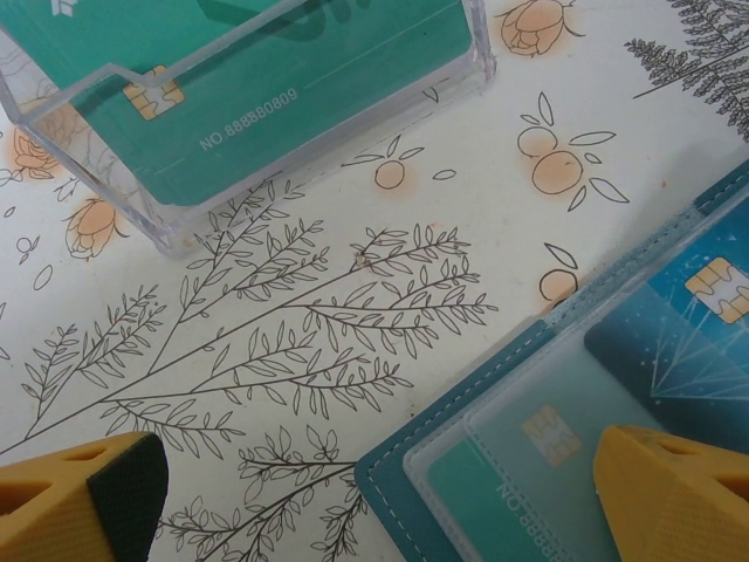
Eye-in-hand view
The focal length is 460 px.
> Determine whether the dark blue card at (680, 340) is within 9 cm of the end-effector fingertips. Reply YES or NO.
YES.
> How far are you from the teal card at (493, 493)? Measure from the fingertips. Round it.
roughly 3 cm
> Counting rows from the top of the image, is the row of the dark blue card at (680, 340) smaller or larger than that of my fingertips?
Smaller.
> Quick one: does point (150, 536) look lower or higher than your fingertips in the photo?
Lower.
